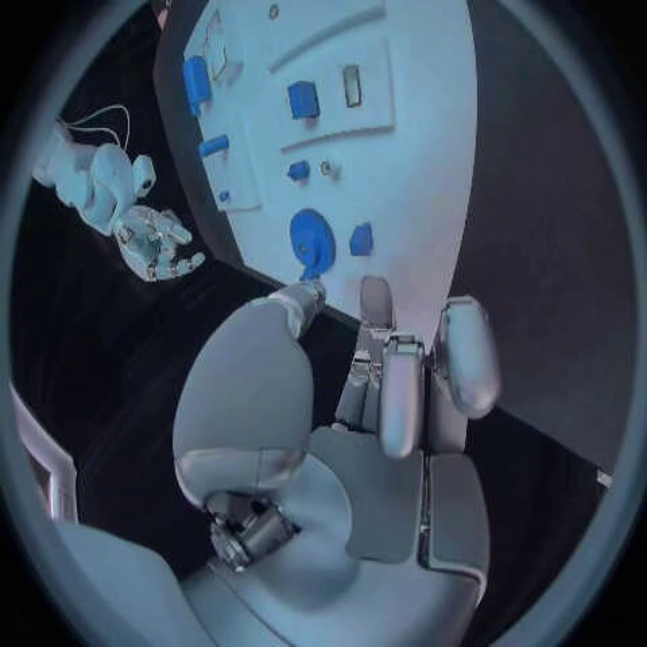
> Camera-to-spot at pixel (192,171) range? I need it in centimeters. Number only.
31.1
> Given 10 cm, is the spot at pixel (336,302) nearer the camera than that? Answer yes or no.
No
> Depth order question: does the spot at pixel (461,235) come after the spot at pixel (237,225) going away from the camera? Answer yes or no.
No
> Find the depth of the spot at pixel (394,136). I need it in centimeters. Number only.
9.2
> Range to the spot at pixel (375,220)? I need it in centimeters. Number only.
13.8
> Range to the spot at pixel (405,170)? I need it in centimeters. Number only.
10.1
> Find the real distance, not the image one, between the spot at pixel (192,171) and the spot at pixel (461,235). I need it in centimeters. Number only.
52.7
